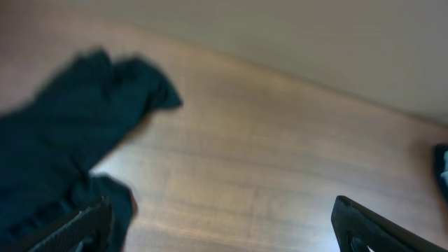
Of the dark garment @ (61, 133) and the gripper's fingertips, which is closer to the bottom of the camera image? the gripper's fingertips
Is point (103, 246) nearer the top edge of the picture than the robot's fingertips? no
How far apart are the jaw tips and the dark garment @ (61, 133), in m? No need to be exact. 0.39
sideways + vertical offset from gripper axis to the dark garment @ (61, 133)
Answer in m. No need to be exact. 0.27 to the left and 0.10 down
